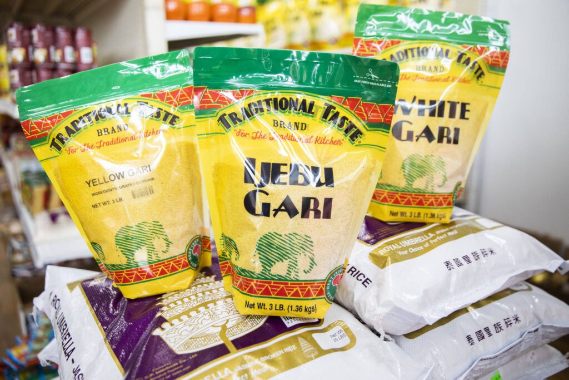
Edge to edge, how wide is the ijebu gari package at (289, 168), in cm? Roughly is fine. Don't use digits. Answer: Nineteen centimetres.
How much length does the ijebu gari package at (289, 168) have, in cm? Roughly is fine. Don't use digits. Answer: Twenty-eight centimetres.
What's the depth to the ijebu gari package at (289, 168), in cm? Roughly is fine. Don't use digits. Answer: Forty-four centimetres.
